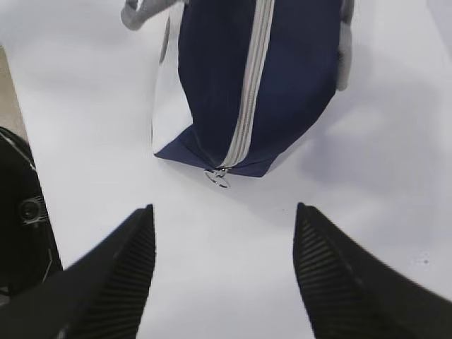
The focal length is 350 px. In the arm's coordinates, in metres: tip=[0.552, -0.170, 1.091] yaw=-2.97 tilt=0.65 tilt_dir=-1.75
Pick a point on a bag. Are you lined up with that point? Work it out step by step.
Bag: pixel (247, 78)
Spot straight below the gripper: (156, 222)
Gap right in the picture ≈ 0.042 m
Gap up in the picture ≈ 0.097 m
Picture right, in the arm's axes = (cos(yaw), sin(yaw)) = (cos(-2.97), sin(-2.97)) = (-0.985, -0.171)
Picture up, in the arm's axes = (-sin(yaw), cos(yaw)) = (0.171, -0.985)
Move = gap right × picture right + gap up × picture up = 0.042 × (-0.985, -0.171) + 0.097 × (0.171, -0.985) = (-0.025, -0.103) m
Goal = tip + move = (0.552, -0.170) + (-0.025, -0.103) = (0.527, -0.273) m
Distance to move = √((-0.025)² + (-0.103)²) = 0.106 m
Lined up (within 0.02 m)? 0.106 ≥ 0.02, so no
